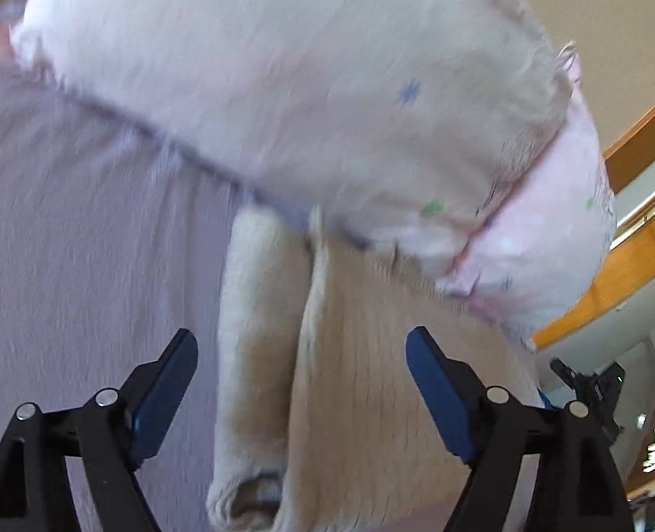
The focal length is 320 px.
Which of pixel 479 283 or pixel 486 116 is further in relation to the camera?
pixel 479 283

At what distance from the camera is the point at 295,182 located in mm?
239

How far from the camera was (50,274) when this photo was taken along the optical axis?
0.11 m

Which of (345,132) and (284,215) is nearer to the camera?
(345,132)

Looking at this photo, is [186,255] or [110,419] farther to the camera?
[186,255]

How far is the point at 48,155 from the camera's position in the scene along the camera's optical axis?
5.07 inches

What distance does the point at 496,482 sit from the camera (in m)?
0.05

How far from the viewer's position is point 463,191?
0.29 metres

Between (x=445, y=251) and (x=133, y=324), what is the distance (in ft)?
1.03

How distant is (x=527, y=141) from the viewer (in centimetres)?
28.4

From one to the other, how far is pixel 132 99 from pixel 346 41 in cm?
15.1

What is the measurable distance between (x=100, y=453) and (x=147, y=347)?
0.316 ft

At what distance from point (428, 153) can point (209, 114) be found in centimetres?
17.5

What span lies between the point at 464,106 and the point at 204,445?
29.8 centimetres

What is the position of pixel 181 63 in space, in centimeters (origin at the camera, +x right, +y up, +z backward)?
(-8.8, 12.6, -15.1)

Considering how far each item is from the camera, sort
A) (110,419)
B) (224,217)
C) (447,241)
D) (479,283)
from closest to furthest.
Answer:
(110,419) < (224,217) < (447,241) < (479,283)

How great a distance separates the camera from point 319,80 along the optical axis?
17.9 cm

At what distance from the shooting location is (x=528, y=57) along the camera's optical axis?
21.3 centimetres

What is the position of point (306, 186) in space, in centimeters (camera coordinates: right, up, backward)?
(-1.6, 6.2, -24.3)

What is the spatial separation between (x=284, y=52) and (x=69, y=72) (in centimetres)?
16.6

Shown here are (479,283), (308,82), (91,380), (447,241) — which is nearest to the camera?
(91,380)

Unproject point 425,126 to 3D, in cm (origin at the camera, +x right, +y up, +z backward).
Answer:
(7.9, 10.9, -22.5)

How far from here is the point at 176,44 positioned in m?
0.14
